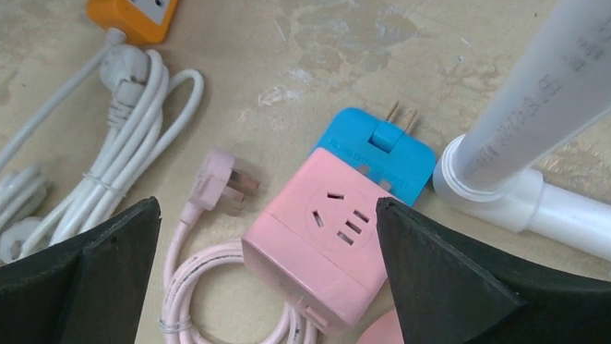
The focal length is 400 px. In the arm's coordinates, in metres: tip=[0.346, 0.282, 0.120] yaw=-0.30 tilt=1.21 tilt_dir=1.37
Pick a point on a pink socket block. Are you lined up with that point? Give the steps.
Pink socket block: at (310, 245)
Going straight down, the gripper lands at: (285, 226)
Offset right in the picture ~ 0.010 m
Offset up in the picture ~ -0.008 m
Picture right, in the arm's axes = (cos(yaw), sin(yaw)) = (cos(-0.30), sin(-0.30)) = (0.955, -0.296)
Picture up, in the arm's axes = (-sin(yaw), cos(yaw)) = (0.296, 0.955)
Move = offset right * picture right + offset up * picture up = 0.010 * (0.955, -0.296) + (-0.008) * (0.296, 0.955) = (0.007, -0.011) m
Target = tip + move = (0.346, 0.282) + (0.007, -0.011) = (0.353, 0.271) m
Distance to move = sqrt(0.007**2 + (-0.011)**2) = 0.013 m
Lined up (within 0.02 m)? 0.013 < 0.02, so yes
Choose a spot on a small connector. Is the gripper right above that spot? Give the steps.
Small connector: at (223, 183)
Going straight down, the gripper lands at: (285, 226)
Offset right in the picture ~ -0.046 m
Offset up in the picture ~ 0.034 m
Picture right, in the arm's axes = (cos(yaw), sin(yaw)) = (cos(-0.30), sin(-0.30)) = (0.955, -0.296)
Picture up, in the arm's axes = (-sin(yaw), cos(yaw)) = (0.296, 0.955)
Move = offset right * picture right + offset up * picture up = -0.046 * (0.955, -0.296) + 0.034 * (0.296, 0.955) = (-0.034, 0.046) m
Target = tip + move = (0.346, 0.282) + (-0.034, 0.046) = (0.312, 0.328) m
Distance to move = sqrt((-0.034)**2 + 0.046**2) = 0.057 m
Lined up (within 0.02 m)? 0.057 >= 0.02, so no
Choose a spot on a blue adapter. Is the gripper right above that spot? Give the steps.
Blue adapter: at (370, 143)
Going straight down, the gripper lands at: (285, 226)
Offset right in the picture ~ 0.038 m
Offset up in the picture ~ 0.056 m
Picture right, in the arm's axes = (cos(yaw), sin(yaw)) = (cos(-0.30), sin(-0.30)) = (0.955, -0.296)
Picture up, in the arm's axes = (-sin(yaw), cos(yaw)) = (0.296, 0.955)
Move = offset right * picture right + offset up * picture up = 0.038 * (0.955, -0.296) + 0.056 * (0.296, 0.955) = (0.053, 0.042) m
Target = tip + move = (0.346, 0.282) + (0.053, 0.042) = (0.399, 0.324) m
Distance to move = sqrt(0.053**2 + 0.042**2) = 0.068 m
Lined up (within 0.02 m)? 0.068 >= 0.02, so no
